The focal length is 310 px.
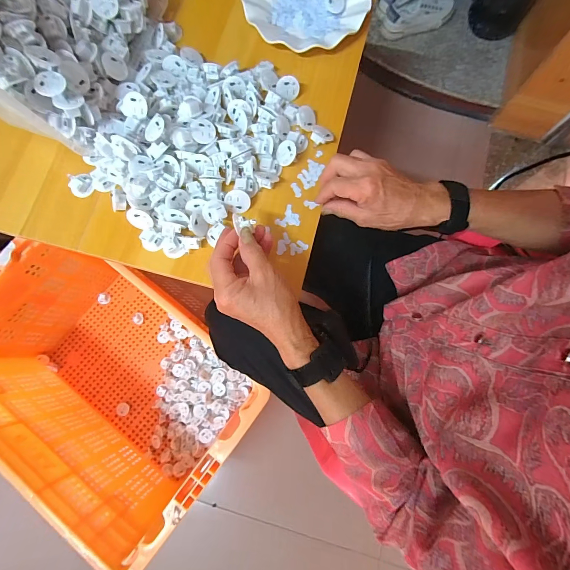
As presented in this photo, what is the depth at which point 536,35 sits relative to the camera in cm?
94.7

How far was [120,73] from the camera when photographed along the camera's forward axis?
0.43 m

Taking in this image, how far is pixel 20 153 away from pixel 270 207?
13.84 inches

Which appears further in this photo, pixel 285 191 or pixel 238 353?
pixel 238 353

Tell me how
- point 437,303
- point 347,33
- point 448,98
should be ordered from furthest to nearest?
point 448,98
point 347,33
point 437,303

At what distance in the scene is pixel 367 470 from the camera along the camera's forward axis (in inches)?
11.58

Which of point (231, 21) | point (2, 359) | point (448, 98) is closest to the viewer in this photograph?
point (231, 21)

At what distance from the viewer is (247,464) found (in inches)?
31.99

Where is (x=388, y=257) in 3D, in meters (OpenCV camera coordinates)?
(0.234, -0.061, 0.704)

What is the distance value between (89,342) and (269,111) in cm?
79.9

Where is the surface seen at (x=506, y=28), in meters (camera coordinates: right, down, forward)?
(0.697, -0.809, 0.980)

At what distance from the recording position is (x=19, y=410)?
65.6 cm

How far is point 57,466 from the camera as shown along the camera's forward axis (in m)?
0.59

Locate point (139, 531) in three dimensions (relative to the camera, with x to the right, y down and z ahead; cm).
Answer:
(-27.8, 47.0, 59.2)

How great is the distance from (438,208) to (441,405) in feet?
0.70

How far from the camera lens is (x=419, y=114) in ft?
3.43

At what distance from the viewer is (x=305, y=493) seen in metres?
0.80

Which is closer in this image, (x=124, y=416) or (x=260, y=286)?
(x=260, y=286)

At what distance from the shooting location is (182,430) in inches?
31.26

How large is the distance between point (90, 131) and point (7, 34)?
11.2 cm

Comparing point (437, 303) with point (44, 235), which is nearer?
point (437, 303)

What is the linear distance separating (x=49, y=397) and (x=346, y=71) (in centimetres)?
94.2

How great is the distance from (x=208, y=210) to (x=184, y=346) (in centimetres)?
55.6
